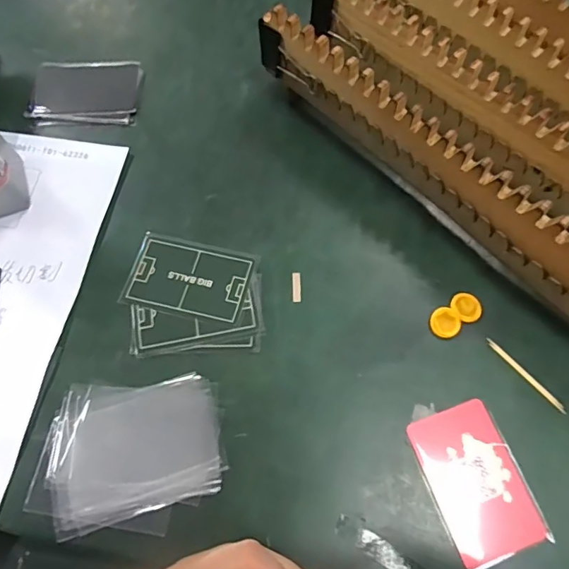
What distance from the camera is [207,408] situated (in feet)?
0.992

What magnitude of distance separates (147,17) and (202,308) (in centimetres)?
29.8

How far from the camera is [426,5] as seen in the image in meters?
0.362

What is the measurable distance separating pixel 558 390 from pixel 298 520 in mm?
187

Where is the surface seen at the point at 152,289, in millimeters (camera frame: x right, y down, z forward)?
(-94, 4, 334)

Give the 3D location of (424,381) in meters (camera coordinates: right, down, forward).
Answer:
(0.093, 0.065, 0.306)

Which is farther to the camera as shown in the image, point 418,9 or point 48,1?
point 48,1

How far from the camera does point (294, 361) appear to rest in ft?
1.024

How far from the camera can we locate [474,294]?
1.072ft

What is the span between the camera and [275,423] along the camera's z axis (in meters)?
0.297

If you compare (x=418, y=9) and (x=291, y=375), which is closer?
(x=291, y=375)

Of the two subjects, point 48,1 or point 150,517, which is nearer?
point 150,517

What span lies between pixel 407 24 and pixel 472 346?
23.0cm

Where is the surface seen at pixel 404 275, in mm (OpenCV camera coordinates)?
(87, -6, 334)

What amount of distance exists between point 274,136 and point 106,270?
0.565ft

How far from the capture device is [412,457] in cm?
28.8

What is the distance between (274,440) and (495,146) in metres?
0.254

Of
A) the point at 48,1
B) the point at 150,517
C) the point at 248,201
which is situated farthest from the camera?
the point at 48,1

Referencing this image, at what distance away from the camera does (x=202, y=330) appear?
32.0cm

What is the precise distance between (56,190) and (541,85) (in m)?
0.373

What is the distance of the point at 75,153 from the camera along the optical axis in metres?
0.380

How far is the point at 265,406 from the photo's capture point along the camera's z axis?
30.1 centimetres

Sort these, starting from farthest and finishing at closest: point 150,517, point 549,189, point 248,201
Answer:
point 248,201, point 549,189, point 150,517
